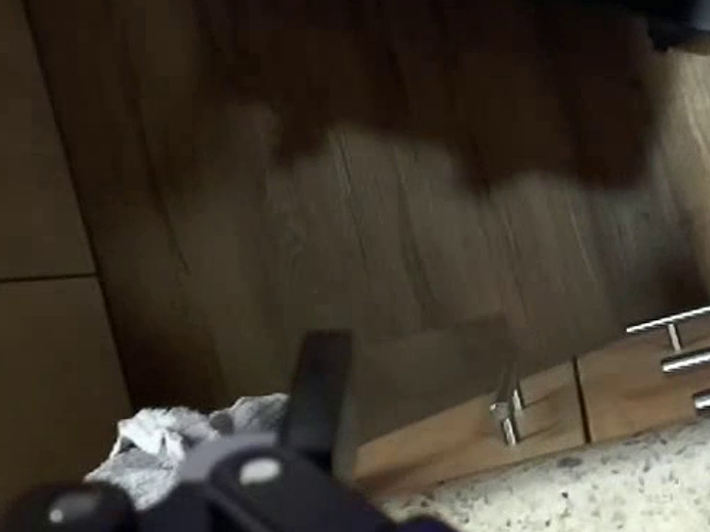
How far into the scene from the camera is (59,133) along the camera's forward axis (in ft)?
4.07

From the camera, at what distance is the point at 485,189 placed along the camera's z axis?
3.981ft

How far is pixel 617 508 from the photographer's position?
386mm

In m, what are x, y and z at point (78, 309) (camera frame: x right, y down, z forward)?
(-0.291, 0.046, 1.145)

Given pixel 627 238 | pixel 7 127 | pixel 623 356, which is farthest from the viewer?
pixel 627 238

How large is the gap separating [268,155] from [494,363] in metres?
0.36

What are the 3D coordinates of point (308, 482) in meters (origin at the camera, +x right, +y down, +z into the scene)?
(-0.005, 0.024, 0.116)

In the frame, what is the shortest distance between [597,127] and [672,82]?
3.94 inches

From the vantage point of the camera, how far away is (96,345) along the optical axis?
1166 millimetres

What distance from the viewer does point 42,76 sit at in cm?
121.9

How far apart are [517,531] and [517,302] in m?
0.82

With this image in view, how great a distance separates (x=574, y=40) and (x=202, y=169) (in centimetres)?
45.8

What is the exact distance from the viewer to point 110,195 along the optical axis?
4.104 ft

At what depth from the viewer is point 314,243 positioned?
1.23 m

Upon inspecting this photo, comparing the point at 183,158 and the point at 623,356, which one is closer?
the point at 623,356

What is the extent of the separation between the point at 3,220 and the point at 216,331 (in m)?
0.29

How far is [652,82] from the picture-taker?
1.19 meters

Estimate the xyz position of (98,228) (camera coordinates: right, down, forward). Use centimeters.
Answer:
(-29.5, -4.4, 125.0)

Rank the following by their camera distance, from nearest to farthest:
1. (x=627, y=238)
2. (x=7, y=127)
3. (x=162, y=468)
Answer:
(x=162, y=468) → (x=7, y=127) → (x=627, y=238)

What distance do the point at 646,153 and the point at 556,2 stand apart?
205 mm

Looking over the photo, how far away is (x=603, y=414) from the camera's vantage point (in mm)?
535
